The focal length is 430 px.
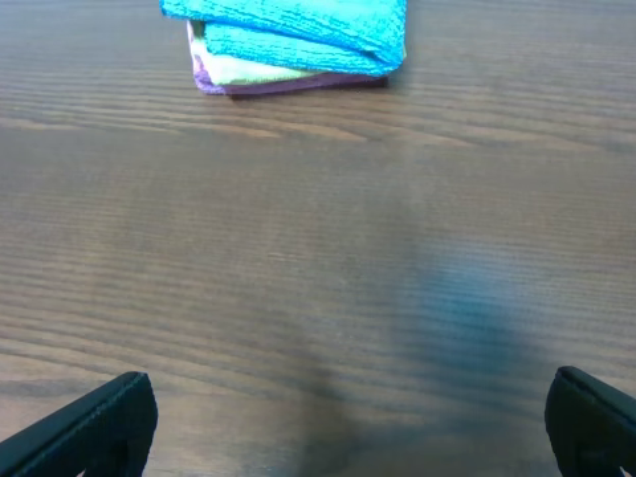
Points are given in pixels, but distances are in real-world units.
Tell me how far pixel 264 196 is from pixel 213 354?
0.104 metres

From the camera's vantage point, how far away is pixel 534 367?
195 millimetres

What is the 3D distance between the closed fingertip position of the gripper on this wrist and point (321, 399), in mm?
109

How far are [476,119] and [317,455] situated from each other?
24.2 cm

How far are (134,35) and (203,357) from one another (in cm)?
33.9

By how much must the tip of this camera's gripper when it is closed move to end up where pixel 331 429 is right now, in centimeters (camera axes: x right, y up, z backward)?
(0.2, -5.0, -9.3)

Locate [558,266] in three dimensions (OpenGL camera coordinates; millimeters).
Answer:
(131, -15, -225)

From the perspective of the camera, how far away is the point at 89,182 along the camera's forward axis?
0.971 feet

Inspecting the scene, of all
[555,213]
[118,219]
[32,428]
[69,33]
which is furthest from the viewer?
[69,33]

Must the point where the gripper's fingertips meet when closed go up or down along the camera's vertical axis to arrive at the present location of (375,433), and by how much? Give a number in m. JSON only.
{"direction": "down", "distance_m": 0.051}

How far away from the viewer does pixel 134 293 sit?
24.0cm

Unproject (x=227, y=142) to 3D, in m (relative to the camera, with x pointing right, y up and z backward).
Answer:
(-0.064, 0.068, -0.309)

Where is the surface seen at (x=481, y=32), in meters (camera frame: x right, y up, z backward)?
(0.144, 0.181, -0.369)

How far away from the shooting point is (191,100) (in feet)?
1.124

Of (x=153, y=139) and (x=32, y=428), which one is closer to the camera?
(x=32, y=428)

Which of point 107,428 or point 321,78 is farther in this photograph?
point 321,78

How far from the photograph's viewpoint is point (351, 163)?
286 millimetres

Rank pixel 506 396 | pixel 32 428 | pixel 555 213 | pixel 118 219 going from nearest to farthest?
pixel 32 428, pixel 506 396, pixel 555 213, pixel 118 219

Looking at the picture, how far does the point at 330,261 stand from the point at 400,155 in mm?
95

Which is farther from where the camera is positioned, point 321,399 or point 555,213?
point 555,213

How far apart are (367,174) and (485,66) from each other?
15.4 cm

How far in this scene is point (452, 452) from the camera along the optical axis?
178 mm

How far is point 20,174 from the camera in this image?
307mm

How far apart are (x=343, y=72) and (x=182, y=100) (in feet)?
0.433

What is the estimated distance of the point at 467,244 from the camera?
239mm

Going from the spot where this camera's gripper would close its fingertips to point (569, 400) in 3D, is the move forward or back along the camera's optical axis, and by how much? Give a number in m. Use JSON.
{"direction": "back", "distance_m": 0.021}

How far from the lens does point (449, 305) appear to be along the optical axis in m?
0.218
